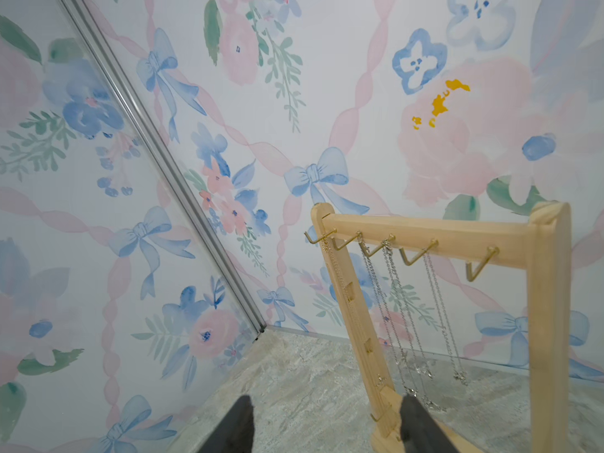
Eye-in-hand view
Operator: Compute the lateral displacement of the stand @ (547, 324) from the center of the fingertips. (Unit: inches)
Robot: right by 4.9
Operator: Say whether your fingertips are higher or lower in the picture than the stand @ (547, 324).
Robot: lower
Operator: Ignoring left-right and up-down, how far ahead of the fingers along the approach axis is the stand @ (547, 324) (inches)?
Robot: 2.5
